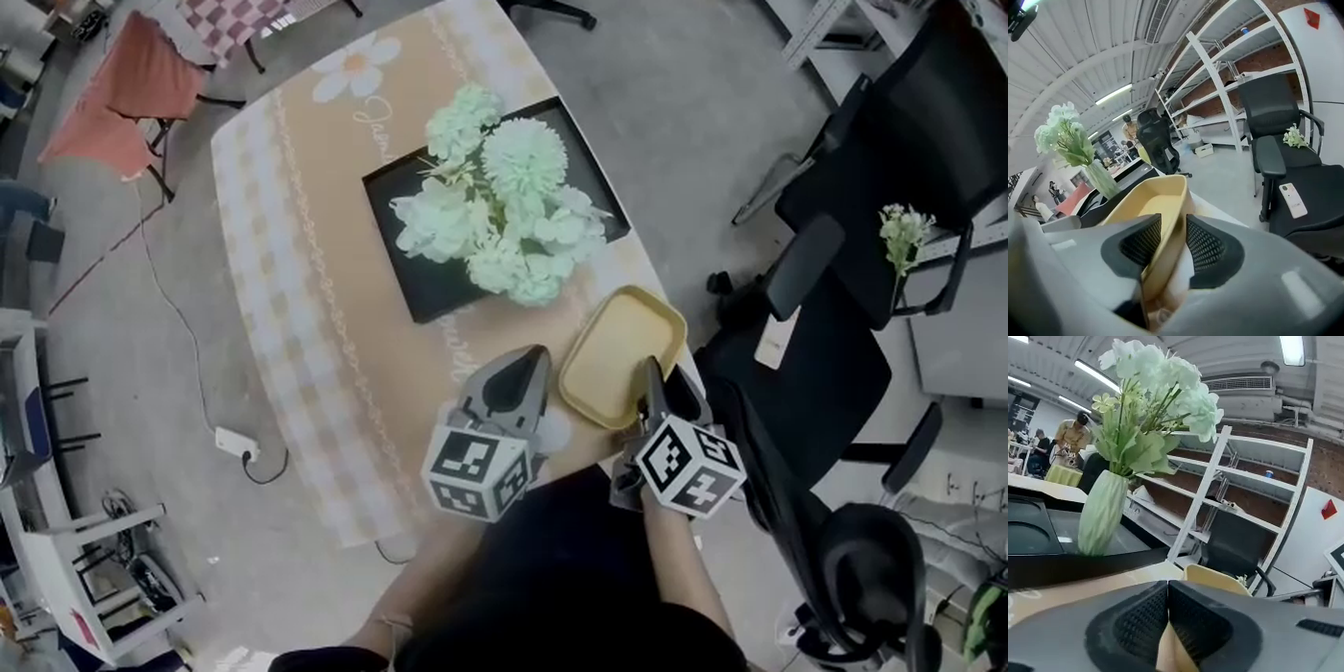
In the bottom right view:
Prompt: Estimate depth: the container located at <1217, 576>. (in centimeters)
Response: 22.8 centimeters

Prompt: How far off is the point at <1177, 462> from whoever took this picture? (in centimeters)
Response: 223.4 centimeters

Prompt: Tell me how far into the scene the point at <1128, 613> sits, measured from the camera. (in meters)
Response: 0.065 meters

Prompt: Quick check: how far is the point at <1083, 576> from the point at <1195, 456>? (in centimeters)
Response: 273.6 centimeters

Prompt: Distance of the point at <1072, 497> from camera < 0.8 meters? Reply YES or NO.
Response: YES

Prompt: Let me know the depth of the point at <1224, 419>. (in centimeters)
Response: 230.9 centimeters

